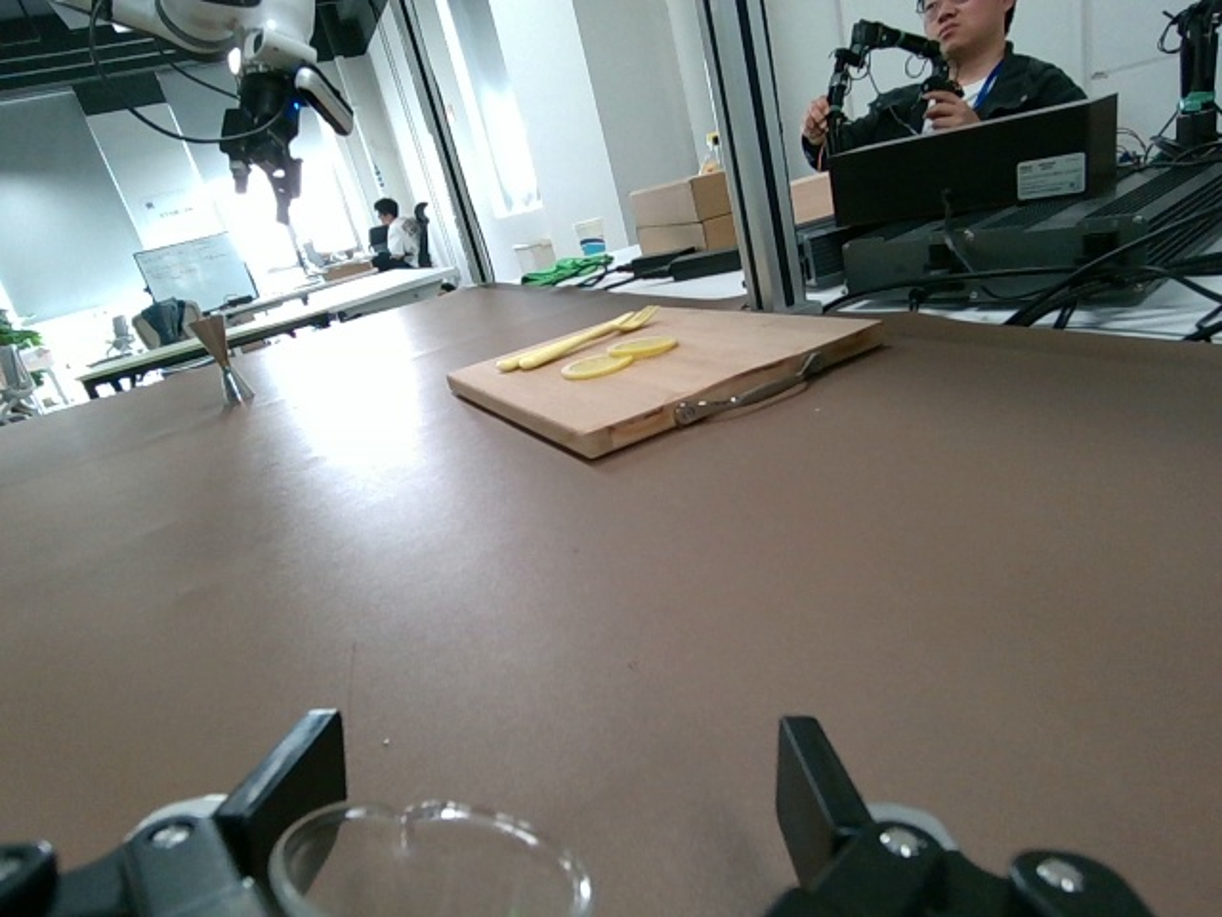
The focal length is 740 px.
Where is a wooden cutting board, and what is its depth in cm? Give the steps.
Position in the image: (728, 354)
Edge pixels: (502, 418), (861, 319)
Apparent size = √((861 - 502)² + (418 - 319)²) = 372 px
Actual size ≈ 27.4 cm
Distance from the camera = focal length × actual size / apparent size = 740 × 27.4 / 372 = 54.5 cm
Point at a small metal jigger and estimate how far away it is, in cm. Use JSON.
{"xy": [210, 329], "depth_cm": 92.6}
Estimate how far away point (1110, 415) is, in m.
0.34
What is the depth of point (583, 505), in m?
0.39
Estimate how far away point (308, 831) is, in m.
0.13
